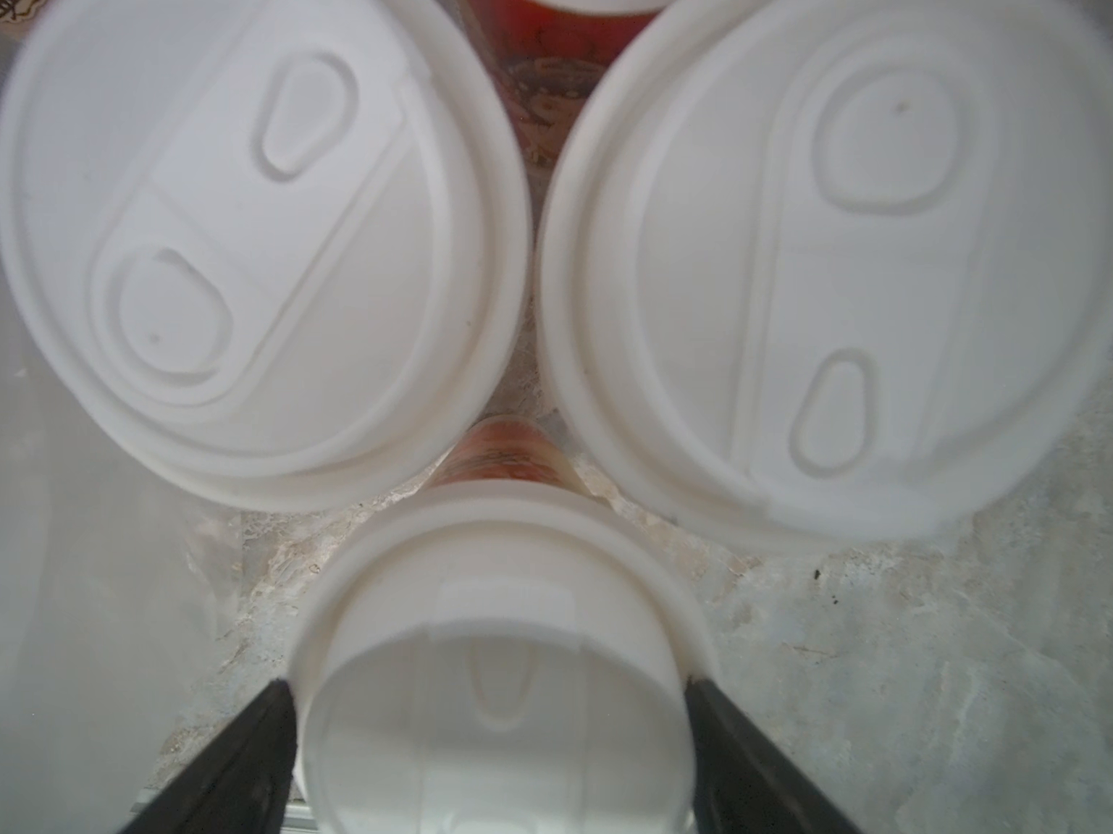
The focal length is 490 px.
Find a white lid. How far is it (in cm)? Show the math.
Position in the image: (262, 208)
Opposite edges: (2, 252), (527, 252)
Span in pixels = 527 − 2 = 525 px
Physical span ≈ 8.2 cm
Distance = focal length × physical span / span in pixels = 490 × 8.2 / 525 = 7.7 cm
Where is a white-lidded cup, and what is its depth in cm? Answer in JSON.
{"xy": [503, 633], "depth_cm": 7.3}
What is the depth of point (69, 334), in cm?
7.8
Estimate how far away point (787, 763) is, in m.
0.070
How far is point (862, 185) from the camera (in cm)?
6.6
